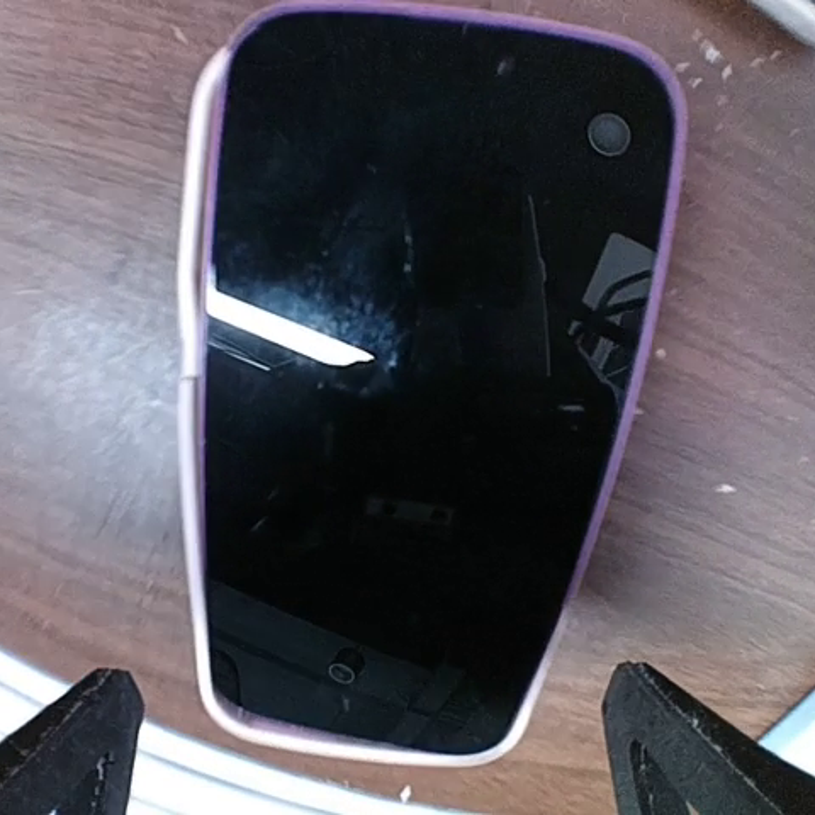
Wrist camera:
The TCP reaches the phone at [430, 194] after a tool-frame translation of 0.3 in right, 3.3 in up and 1.0 in forward.
